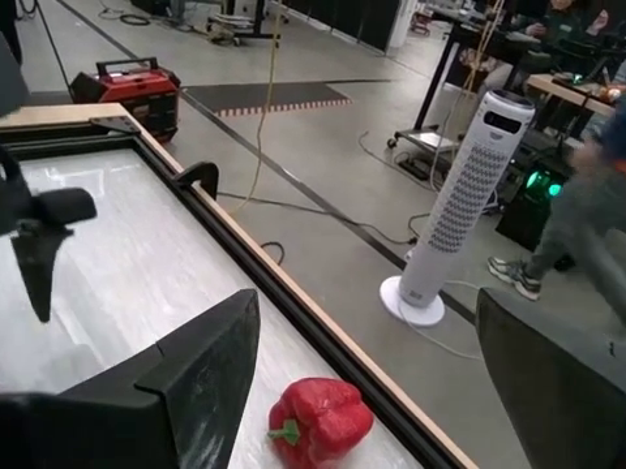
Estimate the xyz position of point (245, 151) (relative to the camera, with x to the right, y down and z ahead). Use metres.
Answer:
(-0.460, -0.568, 2.948)

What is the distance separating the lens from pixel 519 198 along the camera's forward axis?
266.3 cm

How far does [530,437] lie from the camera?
0.082 metres

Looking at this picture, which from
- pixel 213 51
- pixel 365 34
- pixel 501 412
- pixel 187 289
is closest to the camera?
pixel 187 289

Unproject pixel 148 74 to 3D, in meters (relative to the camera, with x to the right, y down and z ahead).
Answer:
(-0.921, -0.893, 2.409)

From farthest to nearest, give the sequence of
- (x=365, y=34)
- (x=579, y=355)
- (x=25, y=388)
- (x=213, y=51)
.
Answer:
(x=365, y=34) → (x=213, y=51) → (x=25, y=388) → (x=579, y=355)

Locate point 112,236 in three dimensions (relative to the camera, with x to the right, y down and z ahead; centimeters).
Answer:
(-25.2, 0.3, 54.5)

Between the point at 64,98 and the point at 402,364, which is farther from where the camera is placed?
the point at 64,98

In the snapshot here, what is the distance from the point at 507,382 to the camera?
89 mm

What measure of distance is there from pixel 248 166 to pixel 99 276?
7.773 ft

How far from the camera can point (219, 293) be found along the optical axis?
50.3cm

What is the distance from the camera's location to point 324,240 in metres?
2.291

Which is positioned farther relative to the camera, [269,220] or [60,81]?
[60,81]

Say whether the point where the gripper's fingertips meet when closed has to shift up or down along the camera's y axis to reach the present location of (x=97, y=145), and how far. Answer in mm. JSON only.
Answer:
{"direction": "up", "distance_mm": 166}

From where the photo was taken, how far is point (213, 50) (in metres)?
4.867

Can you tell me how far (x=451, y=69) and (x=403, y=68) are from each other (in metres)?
2.363

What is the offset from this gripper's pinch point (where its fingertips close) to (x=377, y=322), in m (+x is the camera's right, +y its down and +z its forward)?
(0.270, 0.369, 1.755)

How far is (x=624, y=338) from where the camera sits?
2141 millimetres

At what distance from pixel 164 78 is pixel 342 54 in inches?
153.68

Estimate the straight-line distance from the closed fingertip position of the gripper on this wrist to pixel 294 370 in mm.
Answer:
350

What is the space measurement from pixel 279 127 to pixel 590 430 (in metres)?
3.543

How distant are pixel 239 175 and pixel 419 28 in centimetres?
557.8

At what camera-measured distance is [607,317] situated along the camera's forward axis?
2.262 metres

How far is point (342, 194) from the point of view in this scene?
2753 mm

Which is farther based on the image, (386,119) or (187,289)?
(386,119)

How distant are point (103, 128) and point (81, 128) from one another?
34 mm

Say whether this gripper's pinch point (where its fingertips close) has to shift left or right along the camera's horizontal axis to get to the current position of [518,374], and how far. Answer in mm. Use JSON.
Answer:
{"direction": "right", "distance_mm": 27}
